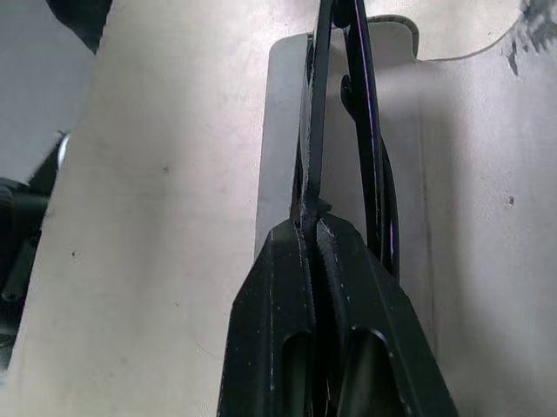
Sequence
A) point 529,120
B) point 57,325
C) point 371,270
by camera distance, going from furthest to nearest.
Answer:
point 57,325 → point 529,120 → point 371,270

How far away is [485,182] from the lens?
97 millimetres

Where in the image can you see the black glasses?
[349,104]

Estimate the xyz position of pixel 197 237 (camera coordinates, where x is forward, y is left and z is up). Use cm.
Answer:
(12.0, 2.7, -1.0)

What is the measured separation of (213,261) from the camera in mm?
122

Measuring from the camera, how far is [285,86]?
4.83 inches

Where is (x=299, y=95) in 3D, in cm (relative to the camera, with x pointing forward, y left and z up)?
(11.9, -0.9, 3.9)

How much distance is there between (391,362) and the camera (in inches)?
2.08

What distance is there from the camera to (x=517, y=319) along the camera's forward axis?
0.084m

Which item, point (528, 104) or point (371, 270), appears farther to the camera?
point (528, 104)

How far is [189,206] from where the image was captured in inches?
4.70

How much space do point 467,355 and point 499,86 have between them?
0.258 ft

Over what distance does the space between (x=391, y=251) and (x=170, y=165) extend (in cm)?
8.8

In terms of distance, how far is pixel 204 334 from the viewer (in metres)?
0.115

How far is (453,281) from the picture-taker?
0.093m

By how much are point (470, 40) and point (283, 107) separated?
63mm

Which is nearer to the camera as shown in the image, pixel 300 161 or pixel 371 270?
pixel 371 270
